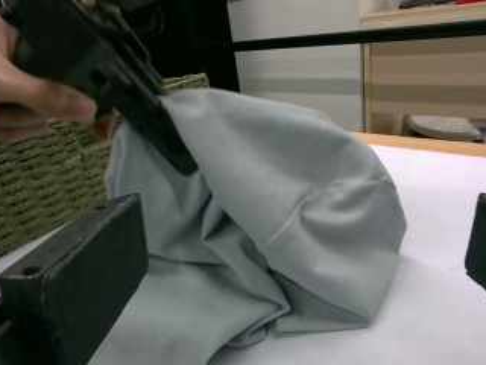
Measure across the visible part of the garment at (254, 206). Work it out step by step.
Actual span ≈ 16.4 cm
Opposite edges: (244, 345), (262, 101)
Span in the image = sqrt((262 - 244)^2 + (345 - 101)^2) = 245 px
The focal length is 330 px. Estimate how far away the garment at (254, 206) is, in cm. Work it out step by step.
Distance from the camera = focal length * actual span / span in the image = 330 * 16.4 / 245 = 22.1 cm
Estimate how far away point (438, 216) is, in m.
0.318
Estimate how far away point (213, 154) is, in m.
0.201
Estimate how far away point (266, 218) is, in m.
0.203
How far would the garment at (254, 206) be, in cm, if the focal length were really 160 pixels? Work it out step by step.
Distance from the camera = focal length * actual span / span in the image = 160 * 16.4 / 245 = 10.7 cm
